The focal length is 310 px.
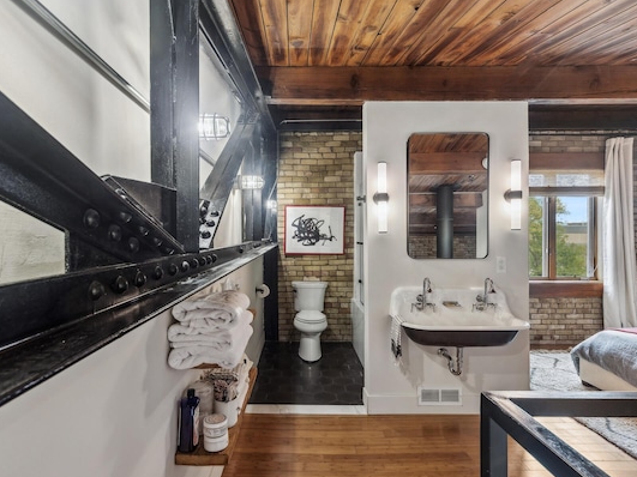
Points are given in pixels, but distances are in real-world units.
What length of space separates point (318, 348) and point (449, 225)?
6.23ft

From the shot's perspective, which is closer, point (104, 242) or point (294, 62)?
point (104, 242)

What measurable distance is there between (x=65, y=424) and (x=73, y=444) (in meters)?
0.06

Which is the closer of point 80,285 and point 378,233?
point 80,285

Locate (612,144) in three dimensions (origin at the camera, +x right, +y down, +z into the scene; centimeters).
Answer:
(352, -113, 378)

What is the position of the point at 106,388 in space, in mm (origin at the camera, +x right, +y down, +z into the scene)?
(-562, 398, 828)

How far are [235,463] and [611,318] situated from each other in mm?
4463

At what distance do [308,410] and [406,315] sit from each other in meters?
1.08

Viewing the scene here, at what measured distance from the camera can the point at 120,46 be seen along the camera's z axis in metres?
1.02

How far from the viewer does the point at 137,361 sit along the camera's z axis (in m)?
0.98

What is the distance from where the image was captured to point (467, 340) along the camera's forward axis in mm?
2168

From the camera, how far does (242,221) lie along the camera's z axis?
2.88 meters

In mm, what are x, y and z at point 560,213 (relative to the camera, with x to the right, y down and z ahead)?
(3089, -313, 4006)

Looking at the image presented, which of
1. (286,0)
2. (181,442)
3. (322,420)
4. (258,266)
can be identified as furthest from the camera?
(258,266)

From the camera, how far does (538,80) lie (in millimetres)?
2561

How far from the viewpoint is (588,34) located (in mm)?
2154

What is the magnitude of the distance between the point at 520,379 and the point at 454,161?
1875 millimetres

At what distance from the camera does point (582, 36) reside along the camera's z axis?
2.18 metres

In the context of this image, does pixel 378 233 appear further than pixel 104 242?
Yes

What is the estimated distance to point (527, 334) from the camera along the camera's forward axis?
251 cm

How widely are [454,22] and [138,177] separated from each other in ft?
6.90

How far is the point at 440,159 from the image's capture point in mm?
2698

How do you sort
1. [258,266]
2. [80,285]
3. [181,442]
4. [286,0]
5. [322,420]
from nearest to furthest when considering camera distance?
[80,285], [181,442], [286,0], [322,420], [258,266]
